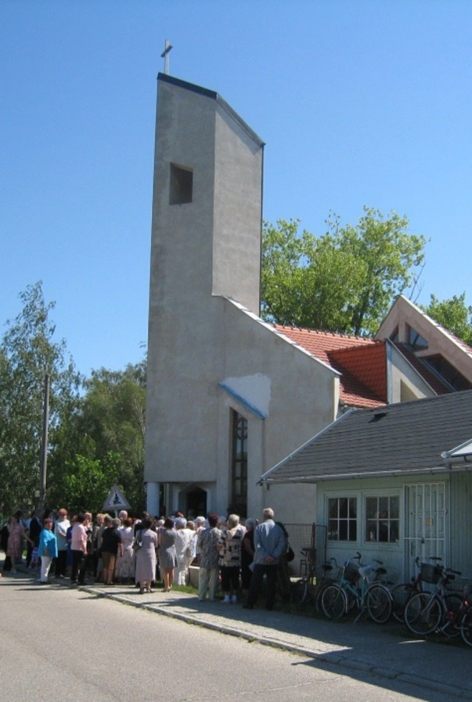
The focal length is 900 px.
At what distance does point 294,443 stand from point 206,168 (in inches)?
406

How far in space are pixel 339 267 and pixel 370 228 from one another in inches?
198

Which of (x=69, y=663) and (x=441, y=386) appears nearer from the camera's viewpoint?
(x=69, y=663)

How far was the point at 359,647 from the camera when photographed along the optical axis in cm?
1226

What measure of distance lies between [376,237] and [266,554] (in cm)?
4330

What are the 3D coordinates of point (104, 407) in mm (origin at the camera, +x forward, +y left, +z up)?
(53094, 7721, -3322)

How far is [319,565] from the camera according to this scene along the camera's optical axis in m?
17.9

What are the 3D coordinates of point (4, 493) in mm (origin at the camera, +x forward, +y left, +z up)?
(43062, 11056, -6782)

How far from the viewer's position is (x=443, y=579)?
1332 cm

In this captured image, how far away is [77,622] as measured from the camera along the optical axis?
14664 millimetres

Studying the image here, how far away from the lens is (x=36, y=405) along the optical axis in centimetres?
4391

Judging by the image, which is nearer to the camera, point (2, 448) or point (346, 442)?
point (346, 442)

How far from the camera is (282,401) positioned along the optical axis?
27281 mm

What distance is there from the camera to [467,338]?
53.7 metres

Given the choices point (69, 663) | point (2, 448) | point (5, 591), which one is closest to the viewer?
point (69, 663)

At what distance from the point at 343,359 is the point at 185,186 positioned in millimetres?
8539

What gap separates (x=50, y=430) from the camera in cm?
4481

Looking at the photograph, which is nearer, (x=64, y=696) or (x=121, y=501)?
(x=64, y=696)

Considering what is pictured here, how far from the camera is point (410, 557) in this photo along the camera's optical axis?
620 inches

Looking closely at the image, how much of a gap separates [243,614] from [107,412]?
1498 inches

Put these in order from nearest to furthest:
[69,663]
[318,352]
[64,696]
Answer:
[64,696] < [69,663] < [318,352]

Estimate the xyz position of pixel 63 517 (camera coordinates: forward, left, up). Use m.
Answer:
(23.83, 4.55, -4.39)

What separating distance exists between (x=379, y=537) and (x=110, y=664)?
709 centimetres
